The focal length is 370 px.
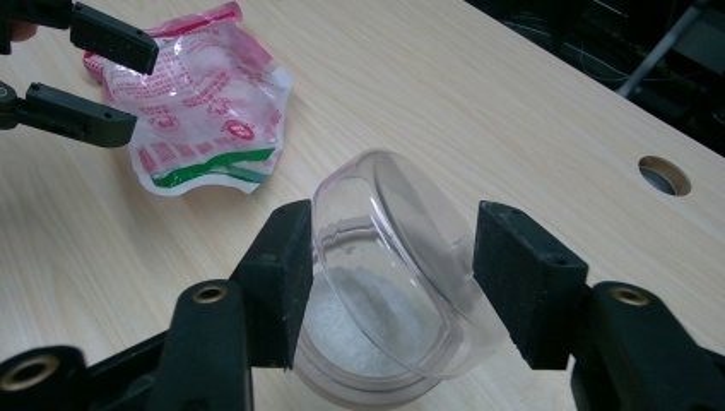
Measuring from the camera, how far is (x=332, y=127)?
33.5 cm

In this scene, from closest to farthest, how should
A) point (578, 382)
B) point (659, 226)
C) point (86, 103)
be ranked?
point (578, 382), point (86, 103), point (659, 226)

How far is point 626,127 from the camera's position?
0.391 m

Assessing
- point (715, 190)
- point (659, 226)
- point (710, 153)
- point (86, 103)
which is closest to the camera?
point (86, 103)

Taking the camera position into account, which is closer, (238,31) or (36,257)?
(36,257)

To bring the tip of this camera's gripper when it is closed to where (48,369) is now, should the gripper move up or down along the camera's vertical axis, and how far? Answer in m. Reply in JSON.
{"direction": "down", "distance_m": 0.017}

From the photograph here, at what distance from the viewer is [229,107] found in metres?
0.293

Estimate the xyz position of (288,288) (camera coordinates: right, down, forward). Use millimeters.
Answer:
(-15, 17, 74)

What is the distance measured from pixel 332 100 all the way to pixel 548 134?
0.706 ft

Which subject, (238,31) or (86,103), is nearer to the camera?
(86,103)

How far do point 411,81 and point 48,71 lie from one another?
1.108 feet

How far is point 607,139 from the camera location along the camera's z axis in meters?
0.375

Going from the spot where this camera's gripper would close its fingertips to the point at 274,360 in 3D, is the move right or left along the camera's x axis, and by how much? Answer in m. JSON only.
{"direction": "left", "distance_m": 0.026}

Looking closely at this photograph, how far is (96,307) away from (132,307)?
0.021 m

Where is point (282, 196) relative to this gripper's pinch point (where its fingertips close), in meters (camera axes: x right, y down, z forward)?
(-0.069, -0.013, 0.173)

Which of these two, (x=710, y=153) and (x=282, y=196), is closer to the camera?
(x=282, y=196)

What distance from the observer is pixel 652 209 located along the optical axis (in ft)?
1.075

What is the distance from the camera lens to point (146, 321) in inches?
8.80

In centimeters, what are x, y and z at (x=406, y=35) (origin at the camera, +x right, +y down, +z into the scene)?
(5.2, -20.0, 43.7)

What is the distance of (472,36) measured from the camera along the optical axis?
0.455 m

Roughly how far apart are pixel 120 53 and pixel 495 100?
0.329 metres

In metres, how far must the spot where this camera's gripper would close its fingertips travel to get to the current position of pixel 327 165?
0.204

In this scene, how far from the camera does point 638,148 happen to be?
0.375m

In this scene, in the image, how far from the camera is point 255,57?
1.080 ft

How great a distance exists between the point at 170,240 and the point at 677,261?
39.1cm

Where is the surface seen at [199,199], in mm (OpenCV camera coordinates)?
(-121, -4, 276)
